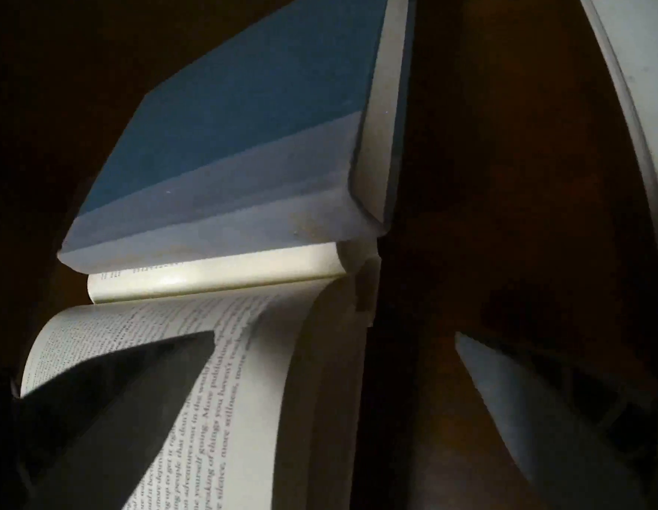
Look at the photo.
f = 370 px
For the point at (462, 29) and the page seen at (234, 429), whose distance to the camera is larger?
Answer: the point at (462, 29)
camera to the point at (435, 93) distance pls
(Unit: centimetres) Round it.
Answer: about 18 cm
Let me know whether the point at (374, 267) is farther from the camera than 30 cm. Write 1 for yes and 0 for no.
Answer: 0
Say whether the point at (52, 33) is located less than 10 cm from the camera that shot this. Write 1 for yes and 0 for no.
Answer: 0
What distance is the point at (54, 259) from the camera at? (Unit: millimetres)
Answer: about 436 mm
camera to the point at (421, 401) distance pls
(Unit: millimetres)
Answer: about 130 mm
